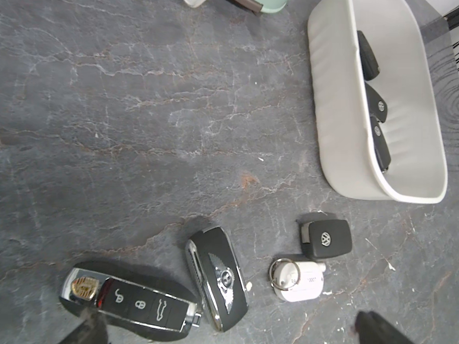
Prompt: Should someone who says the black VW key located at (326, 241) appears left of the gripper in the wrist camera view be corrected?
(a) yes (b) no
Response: a

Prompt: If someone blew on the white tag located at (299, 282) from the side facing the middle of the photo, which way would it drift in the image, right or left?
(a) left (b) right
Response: b

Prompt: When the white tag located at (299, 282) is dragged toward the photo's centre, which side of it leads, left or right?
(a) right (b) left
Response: b

